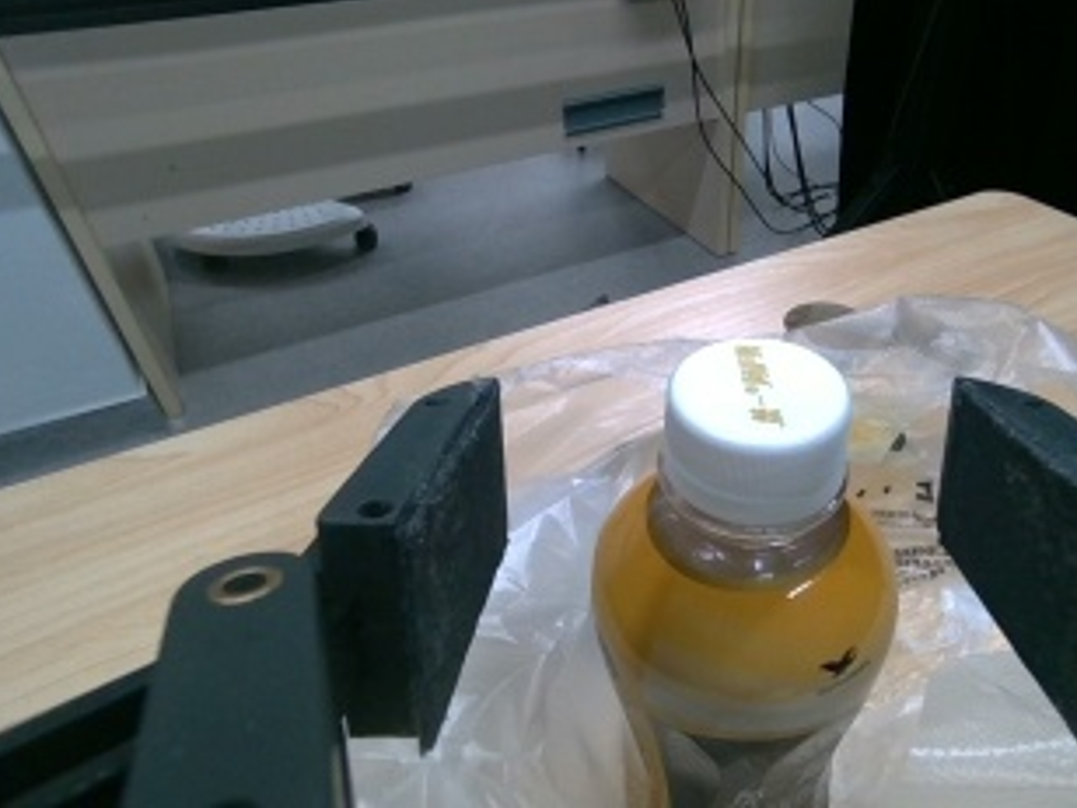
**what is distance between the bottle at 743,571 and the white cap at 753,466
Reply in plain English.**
The bottle at 743,571 and the white cap at 753,466 are 2.3 cm apart.

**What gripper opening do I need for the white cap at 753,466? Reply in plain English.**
The true width of the white cap at 753,466 is 2.8 cm.

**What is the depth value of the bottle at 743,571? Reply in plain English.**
Relative to the camera, the bottle at 743,571 sits at a depth of 12.6 cm.

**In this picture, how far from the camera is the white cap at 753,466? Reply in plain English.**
The white cap at 753,466 appears at a camera distance of 11.3 cm.

